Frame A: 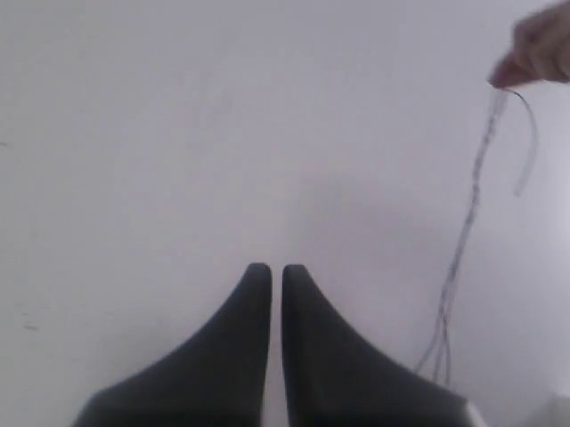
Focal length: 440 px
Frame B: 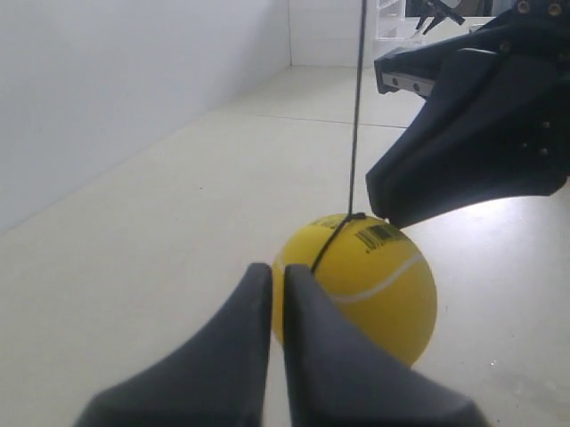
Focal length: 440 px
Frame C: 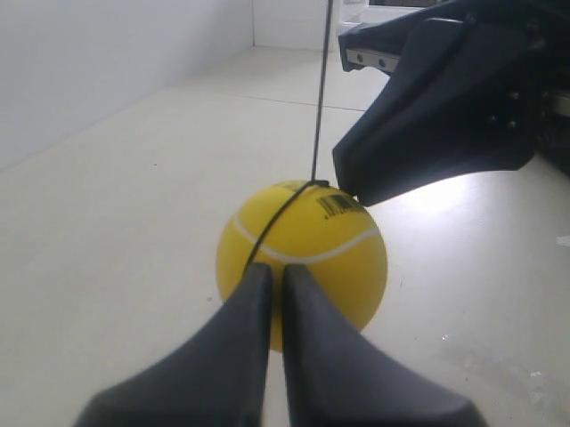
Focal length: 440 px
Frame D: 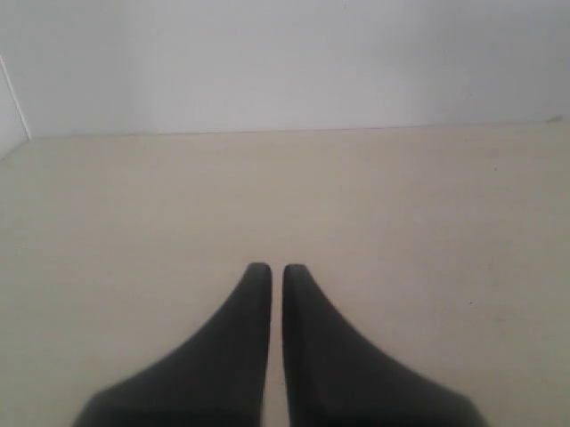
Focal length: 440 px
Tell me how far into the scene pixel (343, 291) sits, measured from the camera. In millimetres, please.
From the lens, pixel (343, 291) is about 363mm away.

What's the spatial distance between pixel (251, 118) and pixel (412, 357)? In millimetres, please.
The straight-line distance between pixel (251, 118) and pixel (412, 357) is 415mm.

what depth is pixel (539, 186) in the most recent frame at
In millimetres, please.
The depth of pixel (539, 186) in the most recent frame is 480mm.

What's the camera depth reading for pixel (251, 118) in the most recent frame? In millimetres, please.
The depth of pixel (251, 118) in the most recent frame is 630mm.

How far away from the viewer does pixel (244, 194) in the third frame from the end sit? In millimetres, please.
The range from the camera to pixel (244, 194) in the third frame from the end is 576mm.

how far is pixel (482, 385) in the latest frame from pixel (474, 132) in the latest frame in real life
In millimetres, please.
Measured point to point, pixel (474, 132) in the latest frame and pixel (482, 385) in the latest frame are 405mm apart.

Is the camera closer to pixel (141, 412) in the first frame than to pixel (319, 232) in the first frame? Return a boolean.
True

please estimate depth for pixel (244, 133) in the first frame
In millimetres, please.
Looking through the camera, pixel (244, 133) in the first frame is about 346mm away.

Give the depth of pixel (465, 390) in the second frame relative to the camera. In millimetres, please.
Pixel (465, 390) in the second frame has a depth from the camera of 310mm.

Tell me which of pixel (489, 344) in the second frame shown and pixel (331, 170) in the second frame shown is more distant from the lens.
Out of pixel (489, 344) in the second frame shown and pixel (331, 170) in the second frame shown, the one further from the camera is pixel (331, 170) in the second frame shown.

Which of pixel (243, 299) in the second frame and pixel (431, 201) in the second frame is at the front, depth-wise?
Comparing how far pixel (243, 299) in the second frame and pixel (431, 201) in the second frame are from the camera, the nearer is pixel (243, 299) in the second frame.

